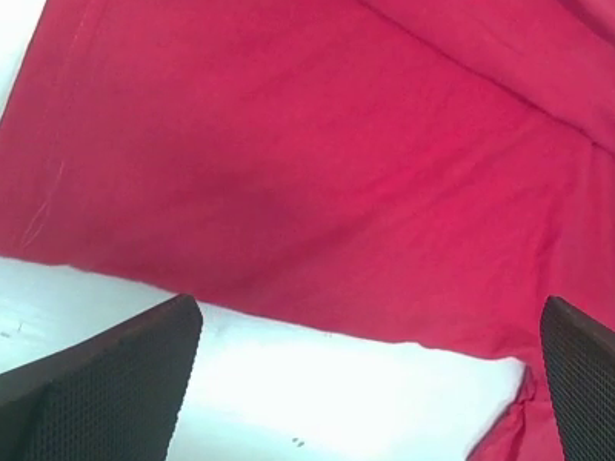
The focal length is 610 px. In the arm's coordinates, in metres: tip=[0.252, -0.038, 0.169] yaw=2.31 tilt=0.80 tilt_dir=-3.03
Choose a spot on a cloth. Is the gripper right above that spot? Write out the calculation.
Cloth: pixel (392, 99)
Going straight down, the gripper lands at: (200, 193)
Gap right in the picture ≈ 0.104 m
Gap up in the picture ≈ 0.041 m
Picture right, in the arm's axes = (cos(yaw), sin(yaw)) = (cos(2.31), sin(2.31)) = (-0.674, 0.739)
Picture up, in the arm's axes = (-sin(yaw), cos(yaw)) = (-0.739, -0.674)
Move = gap right * picture right + gap up * picture up = 0.104 * (-0.674, 0.739) + 0.041 * (-0.739, -0.674) = (-0.100, 0.049) m
Goal = tip + move = (0.252, -0.038) + (-0.100, 0.049) = (0.152, 0.011) m
Length of the move = sqrt((-0.100)^2 + 0.049^2) = 0.111 m
Lined up (within 0.02 m)? 0.111 >= 0.02, so no
